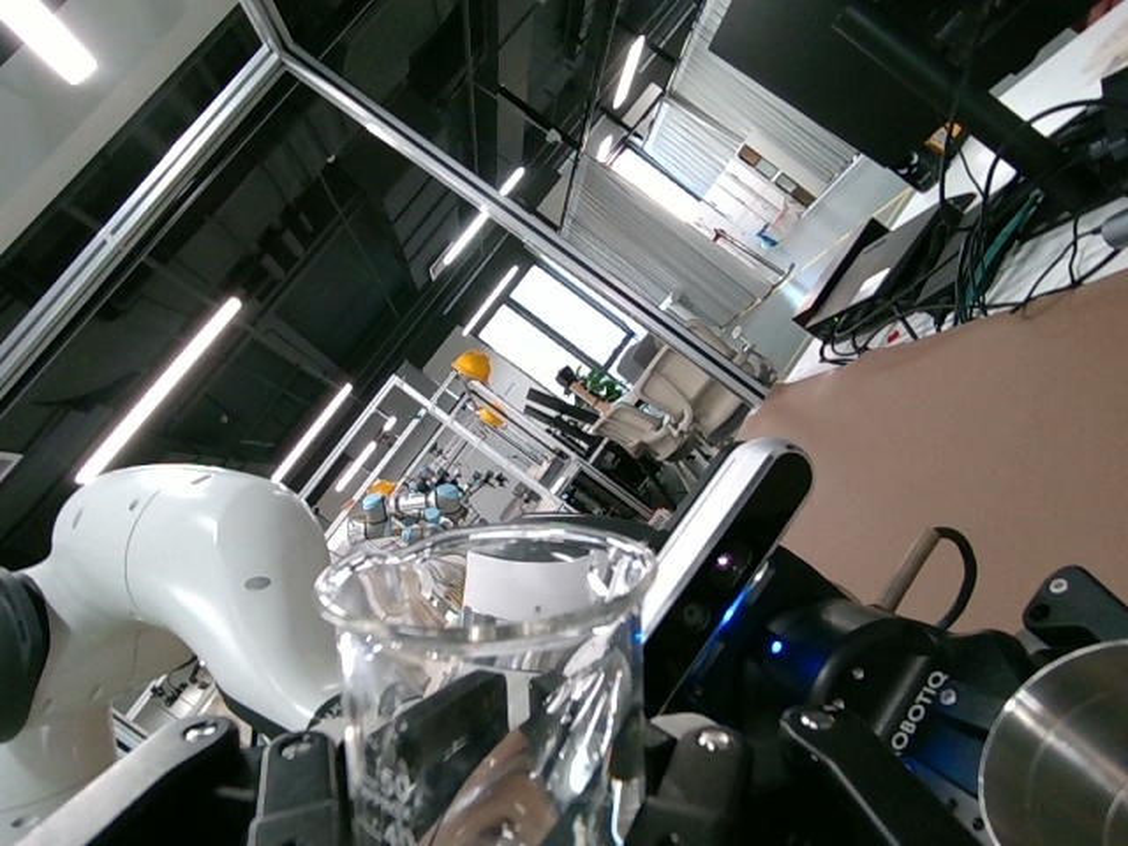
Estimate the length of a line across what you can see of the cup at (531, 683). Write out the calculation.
True span ≈ 4.5 cm
Edge pixels: (344, 683), (640, 683)
Span in pixels = 640 - 344 = 296 px
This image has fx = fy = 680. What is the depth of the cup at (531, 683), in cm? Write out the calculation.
Distance from the camera = focal length · true span / span in pixels = 680 · 4.5 / 296 = 10.3 cm
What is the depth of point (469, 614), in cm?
12.9
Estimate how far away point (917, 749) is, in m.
0.198
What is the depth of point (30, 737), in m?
0.389
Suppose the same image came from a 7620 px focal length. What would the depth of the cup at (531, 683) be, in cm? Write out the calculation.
Distance from the camera = focal length · true span / span in pixels = 7620 · 4.5 / 296 = 115.8 cm
